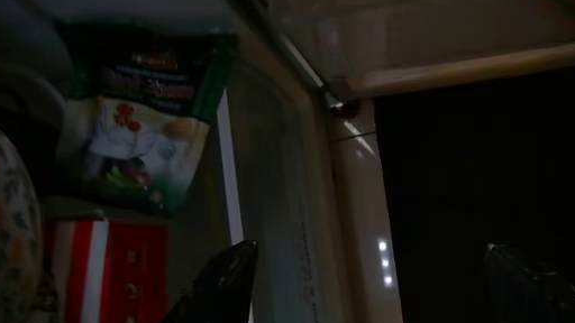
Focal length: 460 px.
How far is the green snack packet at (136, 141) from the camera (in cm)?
40.6
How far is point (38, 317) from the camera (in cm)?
36.0
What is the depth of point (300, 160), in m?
0.60
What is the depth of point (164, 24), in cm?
39.6
